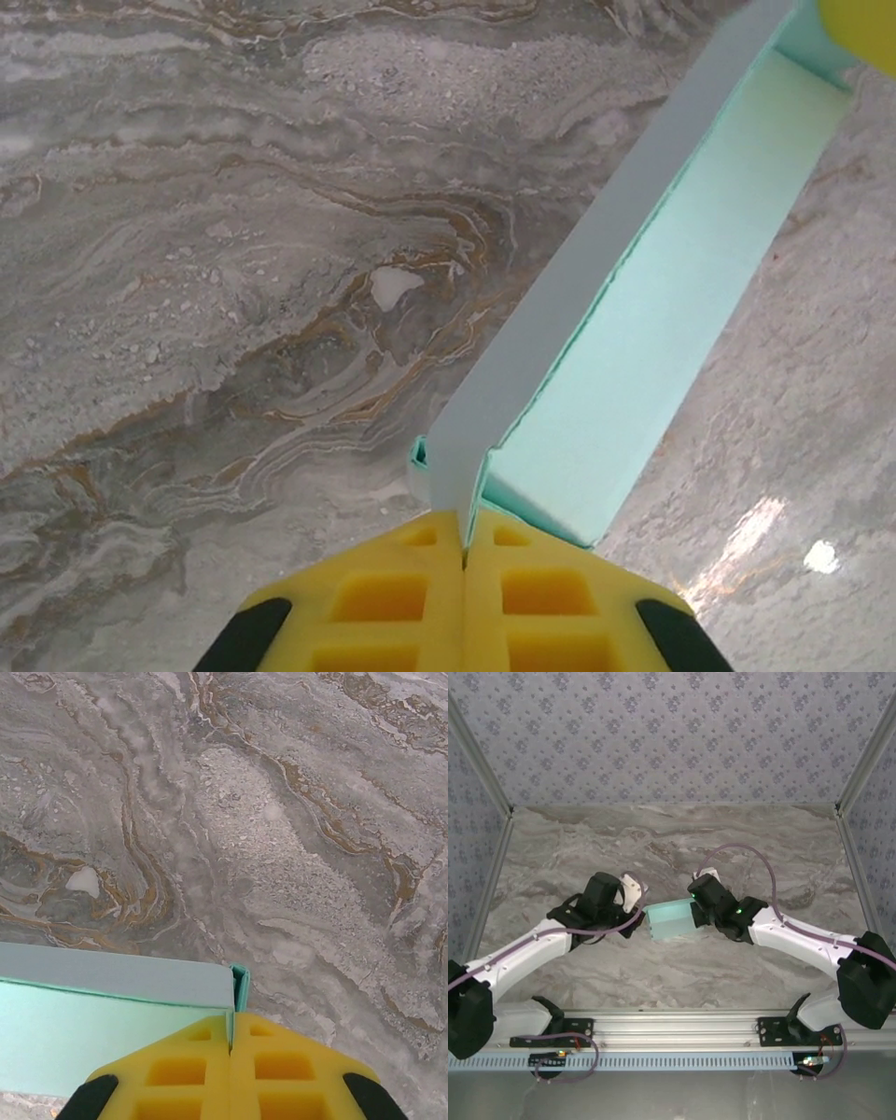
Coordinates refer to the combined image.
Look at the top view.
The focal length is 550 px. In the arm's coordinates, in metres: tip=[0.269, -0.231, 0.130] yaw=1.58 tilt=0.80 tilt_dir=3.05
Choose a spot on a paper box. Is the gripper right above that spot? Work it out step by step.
Paper box: pixel (658, 308)
Spot straight below the gripper: (432, 538)
Error right in the picture ≈ 0.045 m
Error up in the picture ≈ 0.050 m
Picture right, in the arm's axes = (cos(yaw), sin(yaw)) = (cos(1.58), sin(1.58)) = (-0.009, 1.000)
Picture up, in the arm's axes = (-sin(yaw), cos(yaw)) = (-1.000, -0.009)
Move = error right × picture right + error up × picture up = 0.045 × (-0.009, 1.000) + 0.050 × (-1.000, -0.009) = (-0.050, 0.045) m
Target = tip + move = (0.269, -0.231) + (-0.050, 0.045) = (0.219, -0.186) m
Distance to move = √((-0.050)² + 0.045²) = 0.067 m
Lined up (within 0.02 m)? 0.067 ≥ 0.02, so no
